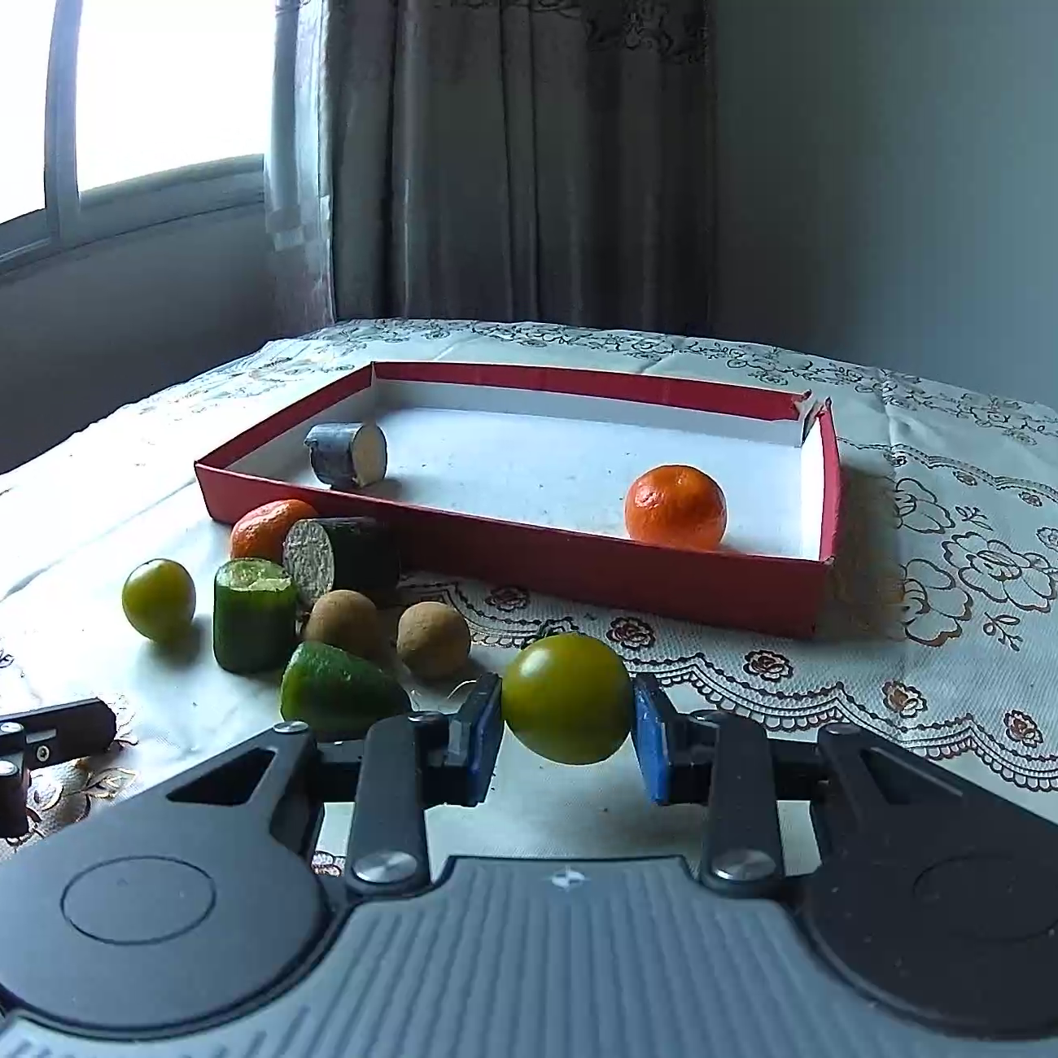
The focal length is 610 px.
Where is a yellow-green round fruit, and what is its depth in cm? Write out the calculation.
Location: (569, 699)
Edge pixels: (567, 633), (567, 763)
Span in the image = 763 - 633 = 130 px
Real span ≈ 3.0 cm
Depth = focal length × real span / span in the image = 610 × 3.0 / 130 = 14.1 cm
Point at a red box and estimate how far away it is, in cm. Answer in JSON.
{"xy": [573, 420], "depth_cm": 40.2}
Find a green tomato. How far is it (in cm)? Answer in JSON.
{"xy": [157, 589], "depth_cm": 20.8}
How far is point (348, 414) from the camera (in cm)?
41.2
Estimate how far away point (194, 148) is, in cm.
70.6
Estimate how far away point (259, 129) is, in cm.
75.5
